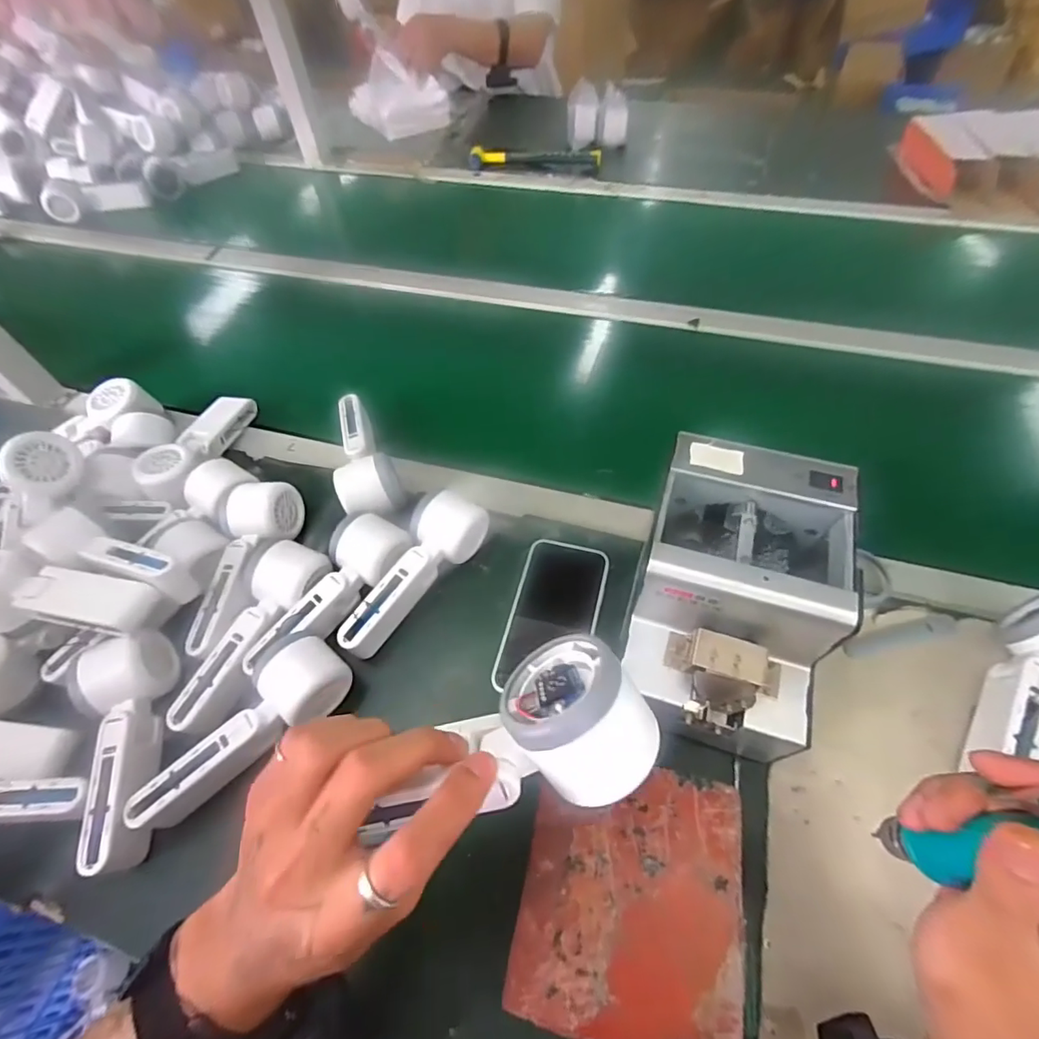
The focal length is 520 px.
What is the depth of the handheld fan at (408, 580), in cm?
45.4
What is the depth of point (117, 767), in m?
0.359
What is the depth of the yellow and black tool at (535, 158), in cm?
95.0
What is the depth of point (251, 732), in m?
0.362
